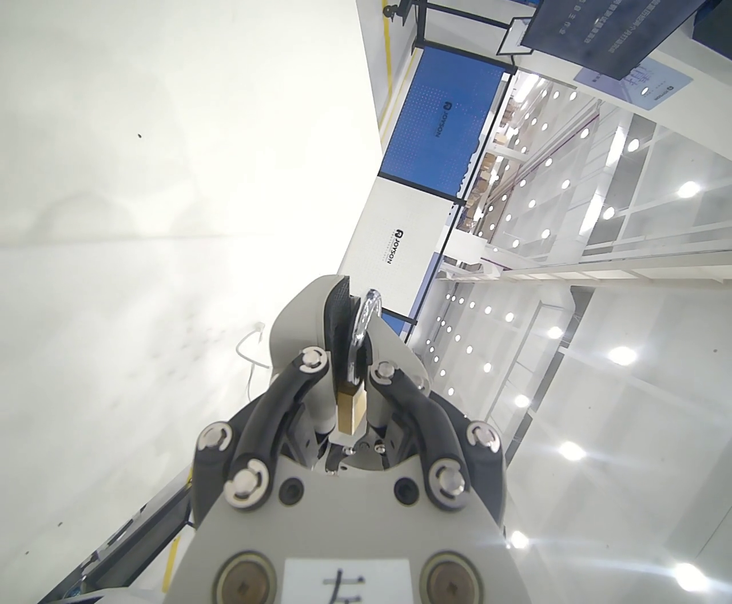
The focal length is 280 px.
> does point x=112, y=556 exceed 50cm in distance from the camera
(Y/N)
Y
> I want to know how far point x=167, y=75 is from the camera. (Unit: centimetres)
Its depth is about 13.4cm.
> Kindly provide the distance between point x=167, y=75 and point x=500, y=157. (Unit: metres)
10.248m
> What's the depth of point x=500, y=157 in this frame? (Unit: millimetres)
Close to 8217mm.
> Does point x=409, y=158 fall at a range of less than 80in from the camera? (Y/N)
N
